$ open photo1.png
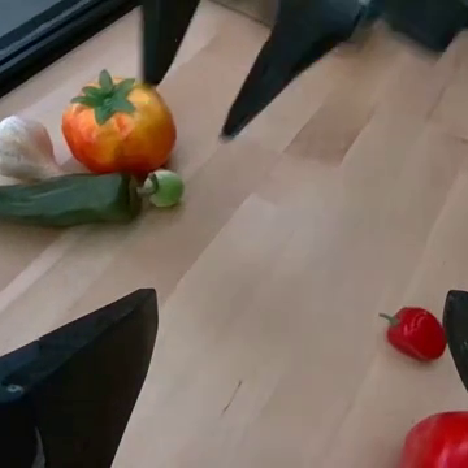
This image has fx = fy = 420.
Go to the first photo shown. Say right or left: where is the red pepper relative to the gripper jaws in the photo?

Right.

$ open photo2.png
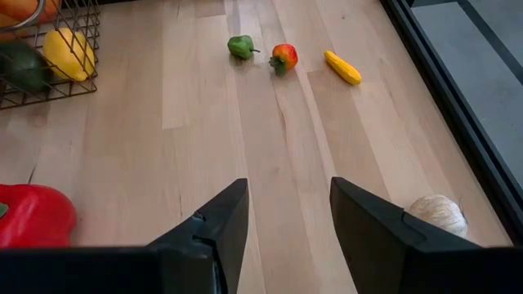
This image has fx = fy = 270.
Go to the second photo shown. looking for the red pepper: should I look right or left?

Left.

